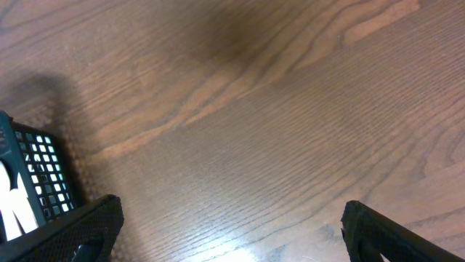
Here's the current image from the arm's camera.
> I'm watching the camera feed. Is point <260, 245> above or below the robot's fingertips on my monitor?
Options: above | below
below
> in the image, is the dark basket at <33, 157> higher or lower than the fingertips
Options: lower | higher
higher
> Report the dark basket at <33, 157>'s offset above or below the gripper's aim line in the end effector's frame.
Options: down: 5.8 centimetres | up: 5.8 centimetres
down: 5.8 centimetres
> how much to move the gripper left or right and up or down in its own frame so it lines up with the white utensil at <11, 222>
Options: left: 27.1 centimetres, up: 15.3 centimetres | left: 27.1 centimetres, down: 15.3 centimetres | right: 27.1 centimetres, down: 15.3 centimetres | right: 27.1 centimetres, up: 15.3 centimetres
left: 27.1 centimetres, down: 15.3 centimetres
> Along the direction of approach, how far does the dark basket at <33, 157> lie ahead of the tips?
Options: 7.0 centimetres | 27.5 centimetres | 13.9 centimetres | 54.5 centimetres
13.9 centimetres
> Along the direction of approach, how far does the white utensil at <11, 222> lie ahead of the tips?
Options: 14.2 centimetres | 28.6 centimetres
14.2 centimetres
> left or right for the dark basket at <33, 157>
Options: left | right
left
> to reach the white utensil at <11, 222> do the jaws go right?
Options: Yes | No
No
